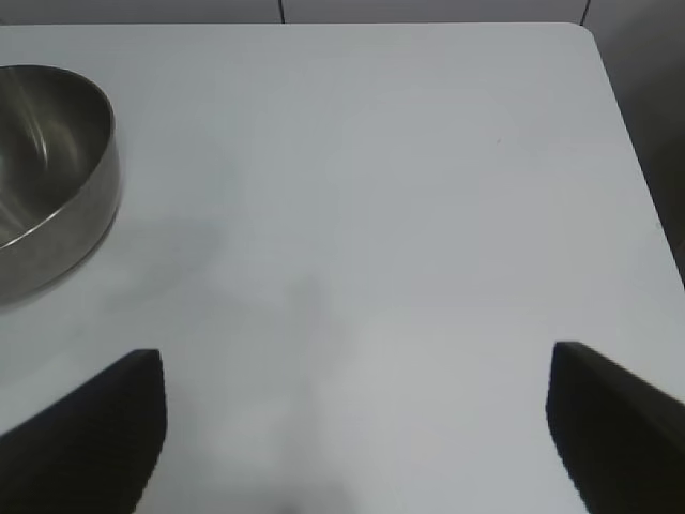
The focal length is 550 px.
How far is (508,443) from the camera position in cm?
33.3

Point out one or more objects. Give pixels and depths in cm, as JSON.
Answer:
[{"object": "bowl", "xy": [42, 160], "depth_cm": 48.2}]

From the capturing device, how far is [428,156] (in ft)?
1.66

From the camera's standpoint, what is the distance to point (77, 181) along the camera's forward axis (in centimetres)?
47.1

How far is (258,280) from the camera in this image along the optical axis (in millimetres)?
412

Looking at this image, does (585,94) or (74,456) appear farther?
(585,94)

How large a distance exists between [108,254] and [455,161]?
0.30 m

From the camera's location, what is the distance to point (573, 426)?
0.11 metres

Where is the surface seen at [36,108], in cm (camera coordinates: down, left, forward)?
(-11.7, 26.6, 47.7)

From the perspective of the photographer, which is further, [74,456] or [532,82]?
[532,82]

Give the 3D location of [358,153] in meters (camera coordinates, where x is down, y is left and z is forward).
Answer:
(-0.085, -0.011, 0.509)

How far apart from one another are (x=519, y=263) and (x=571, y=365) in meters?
0.33

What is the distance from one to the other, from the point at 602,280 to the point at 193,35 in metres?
0.51

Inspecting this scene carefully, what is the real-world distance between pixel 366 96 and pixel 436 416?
1.129 feet

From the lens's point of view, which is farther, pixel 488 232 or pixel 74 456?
pixel 488 232

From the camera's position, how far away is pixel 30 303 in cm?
39.5

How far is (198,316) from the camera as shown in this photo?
0.39 m

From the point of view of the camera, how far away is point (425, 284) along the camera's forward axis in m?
0.41
